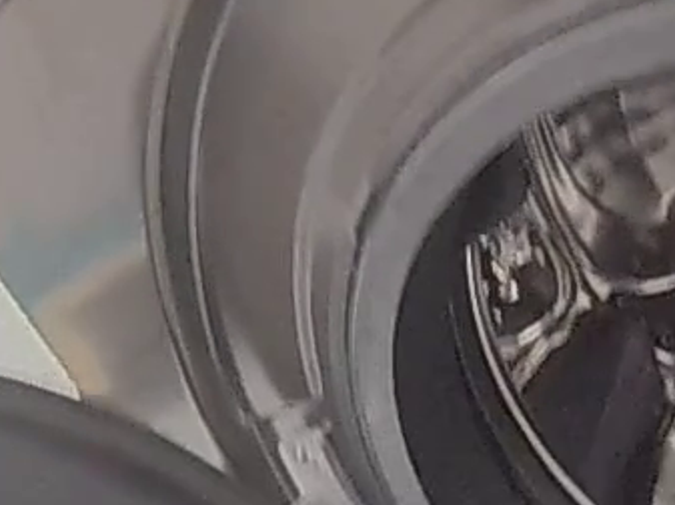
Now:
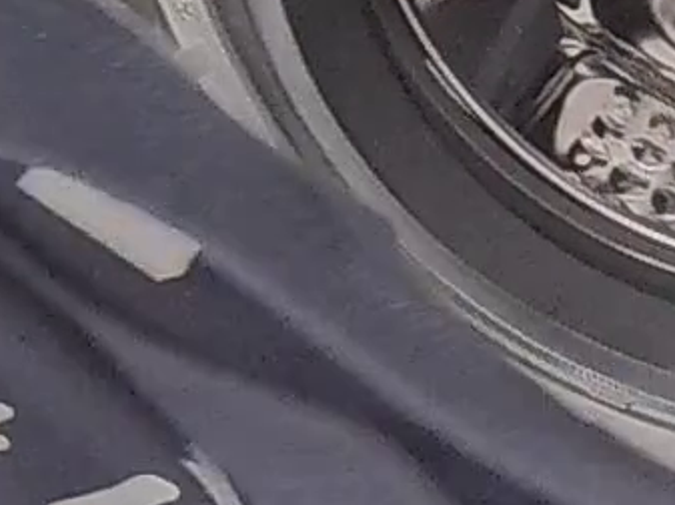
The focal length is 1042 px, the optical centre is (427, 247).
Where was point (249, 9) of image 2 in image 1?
[374, 463]
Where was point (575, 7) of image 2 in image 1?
[673, 353]
